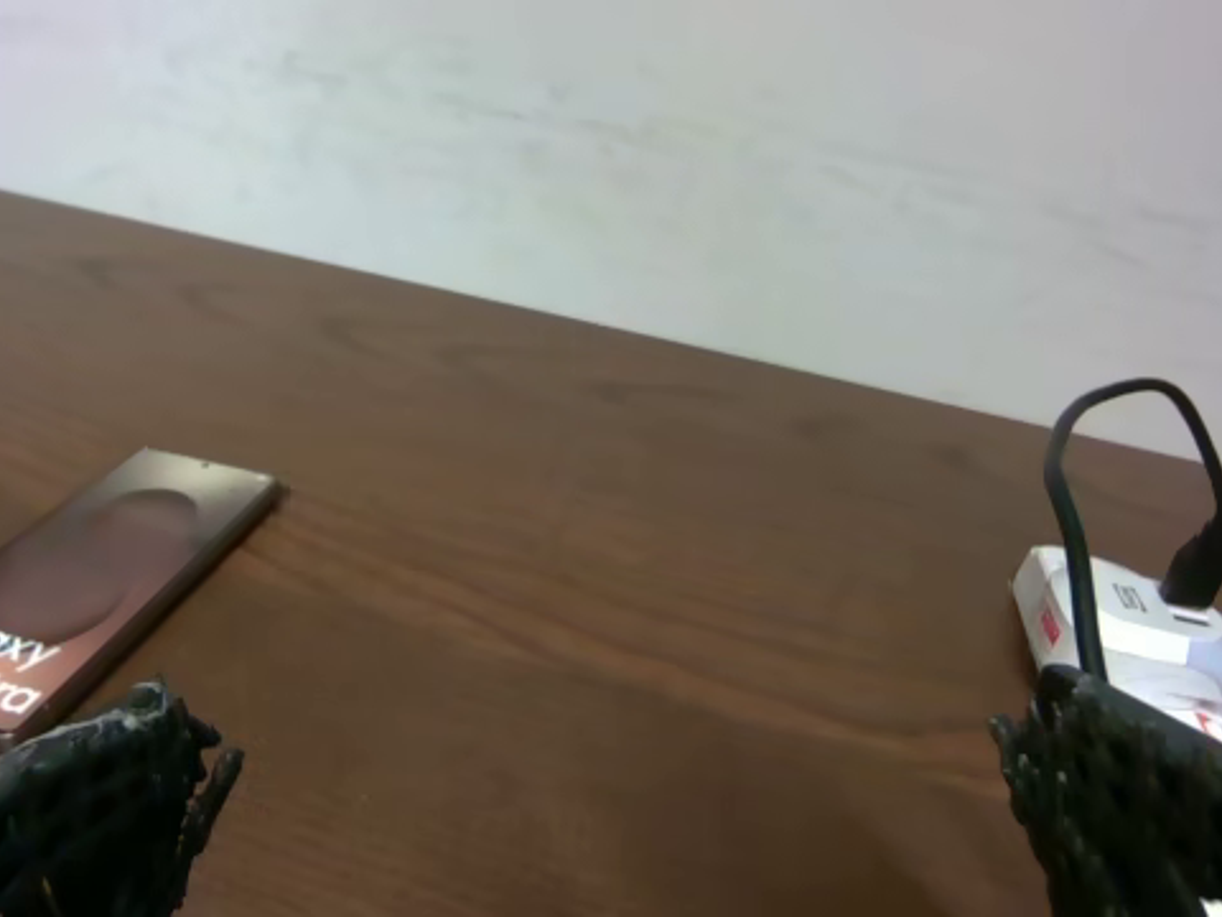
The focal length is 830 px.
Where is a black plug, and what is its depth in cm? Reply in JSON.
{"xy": [1197, 571], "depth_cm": 30.9}
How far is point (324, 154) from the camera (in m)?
0.612
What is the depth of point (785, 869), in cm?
25.8
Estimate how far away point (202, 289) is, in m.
0.586
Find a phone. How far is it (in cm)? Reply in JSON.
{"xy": [3, 648], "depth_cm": 28.1}
